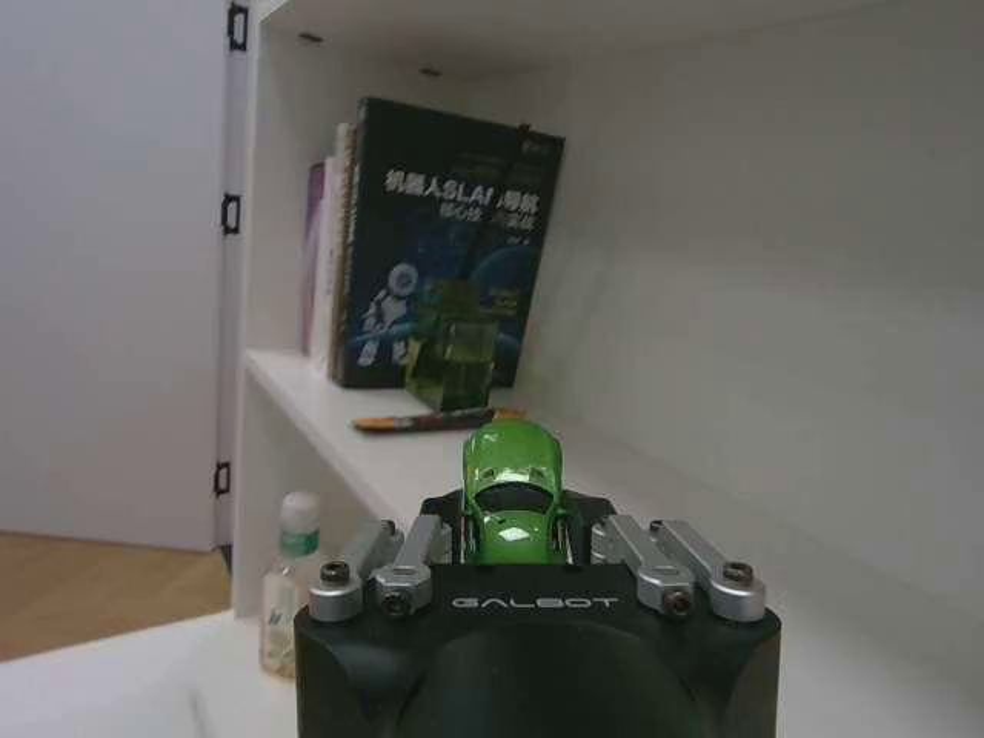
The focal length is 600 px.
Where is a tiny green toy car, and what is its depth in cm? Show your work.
Location: (514, 515)
Edges: (463, 492), (563, 492)
Span in the image = 563 - 463 = 100 px
Real span: about 3.5 cm
Distance from the camera = focal length * real span / span in the image = 600 * 3.5 / 100 = 21.0 cm
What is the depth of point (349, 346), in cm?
55.5
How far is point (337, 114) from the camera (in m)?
0.644
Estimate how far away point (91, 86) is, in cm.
174.1
